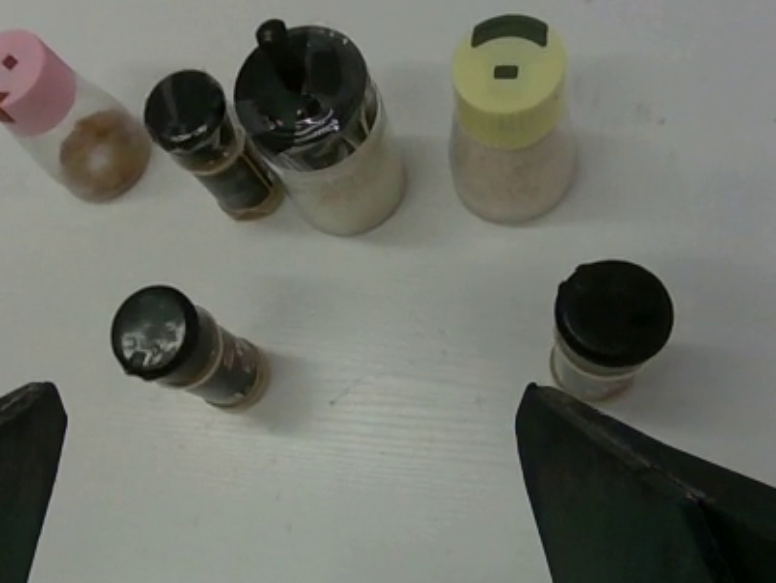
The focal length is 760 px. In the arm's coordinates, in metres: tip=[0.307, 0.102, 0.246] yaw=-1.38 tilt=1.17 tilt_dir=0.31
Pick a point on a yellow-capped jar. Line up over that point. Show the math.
Yellow-capped jar: pixel (512, 118)
Spot straight below the gripper: (430, 478)
Error right in the picture ≈ 0.052 m
Error up in the picture ≈ 0.134 m
Picture right, in the arm's axes = (cos(yaw), sin(yaw)) = (cos(-1.38), sin(-1.38)) = (0.190, -0.982)
Picture up, in the arm's axes = (-sin(yaw), cos(yaw)) = (0.982, 0.190)
Move = error right * picture right + error up * picture up = 0.052 * (0.190, -0.982) + 0.134 * (0.982, 0.190) = (0.141, -0.026) m
Goal = tip + move = (0.307, 0.102) + (0.141, -0.026) = (0.448, 0.076) m
Distance to move = sqrt(0.141^2 + (-0.026)^2) = 0.143 m
Already lined up (within 0.02 m)? 0.143 >= 0.02, so no
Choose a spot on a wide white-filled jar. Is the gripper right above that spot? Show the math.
Wide white-filled jar: pixel (321, 126)
Spot straight below the gripper: (430, 478)
Error right in the picture ≈ -0.025 m
Error up in the picture ≈ 0.138 m
Picture right, in the arm's axes = (cos(yaw), sin(yaw)) = (cos(-1.38), sin(-1.38)) = (0.190, -0.982)
Picture up, in the arm's axes = (-sin(yaw), cos(yaw)) = (0.982, 0.190)
Move = error right * picture right + error up * picture up = -0.025 * (0.190, -0.982) + 0.138 * (0.982, 0.190) = (0.131, 0.051) m
Goal = tip + move = (0.307, 0.102) + (0.131, 0.051) = (0.438, 0.153) m
Distance to move = sqrt(0.131^2 + 0.051^2) = 0.141 m
Lined up (within 0.02 m)? 0.141 >= 0.02, so no
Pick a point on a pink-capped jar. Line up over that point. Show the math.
Pink-capped jar: pixel (51, 112)
Spot straight below the gripper: (430, 478)
Error right in the picture ≈ -0.176 m
Error up in the picture ≈ 0.185 m
Picture right, in the arm's axes = (cos(yaw), sin(yaw)) = (cos(-1.38), sin(-1.38)) = (0.190, -0.982)
Picture up, in the arm's axes = (-sin(yaw), cos(yaw)) = (0.982, 0.190)
Move = error right * picture right + error up * picture up = -0.176 * (0.190, -0.982) + 0.185 * (0.982, 0.190) = (0.148, 0.208) m
Goal = tip + move = (0.307, 0.102) + (0.148, 0.208) = (0.455, 0.310) m
Distance to move = sqrt(0.148^2 + 0.208^2) = 0.255 m
Already lined up (within 0.02 m)? 0.255 >= 0.02, so no
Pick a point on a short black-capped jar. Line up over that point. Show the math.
Short black-capped jar: pixel (609, 331)
Spot straight below the gripper: (430, 478)
Error right in the picture ≈ 0.078 m
Error up in the picture ≈ 0.043 m
Picture right, in the arm's axes = (cos(yaw), sin(yaw)) = (cos(-1.38), sin(-1.38)) = (0.190, -0.982)
Picture up, in the arm's axes = (-sin(yaw), cos(yaw)) = (0.982, 0.190)
Move = error right * picture right + error up * picture up = 0.078 * (0.190, -0.982) + 0.043 * (0.982, 0.190) = (0.057, -0.068) m
Goal = tip + move = (0.307, 0.102) + (0.057, -0.068) = (0.364, 0.034) m
Distance to move = sqrt(0.057^2 + (-0.068)^2) = 0.089 m
Already lined up (within 0.02 m)? 0.089 >= 0.02, so no
